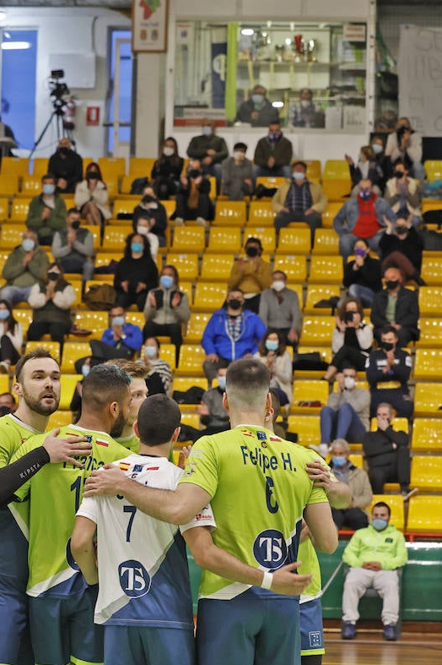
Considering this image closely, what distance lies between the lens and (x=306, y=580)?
576cm

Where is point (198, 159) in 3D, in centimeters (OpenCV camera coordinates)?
(-38, -296, 2374)

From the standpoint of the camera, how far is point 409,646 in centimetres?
1439

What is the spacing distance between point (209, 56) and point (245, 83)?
0.85 metres

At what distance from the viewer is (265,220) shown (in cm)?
2354

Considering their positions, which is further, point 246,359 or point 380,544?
point 380,544

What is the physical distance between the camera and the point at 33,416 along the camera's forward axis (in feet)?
20.9

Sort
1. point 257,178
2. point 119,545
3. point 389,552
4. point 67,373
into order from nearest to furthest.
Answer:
point 119,545 → point 389,552 → point 67,373 → point 257,178

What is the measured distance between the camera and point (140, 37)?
24711 millimetres

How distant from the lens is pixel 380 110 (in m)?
26.2

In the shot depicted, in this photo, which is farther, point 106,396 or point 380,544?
point 380,544

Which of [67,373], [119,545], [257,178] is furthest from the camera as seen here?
[257,178]

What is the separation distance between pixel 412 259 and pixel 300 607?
600 inches

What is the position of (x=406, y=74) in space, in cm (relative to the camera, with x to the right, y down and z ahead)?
(344, -476, 2584)

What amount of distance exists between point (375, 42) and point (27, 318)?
9251 mm

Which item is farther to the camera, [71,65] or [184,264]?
[71,65]

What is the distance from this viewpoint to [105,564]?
5.89 m

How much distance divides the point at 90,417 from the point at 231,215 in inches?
691

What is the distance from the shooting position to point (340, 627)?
15.7 metres

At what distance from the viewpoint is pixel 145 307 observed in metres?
20.2

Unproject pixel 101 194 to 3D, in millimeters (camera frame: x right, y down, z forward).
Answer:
(-2012, -2314, 23317)

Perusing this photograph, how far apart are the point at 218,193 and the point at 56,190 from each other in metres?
2.82

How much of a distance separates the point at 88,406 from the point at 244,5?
68.3ft
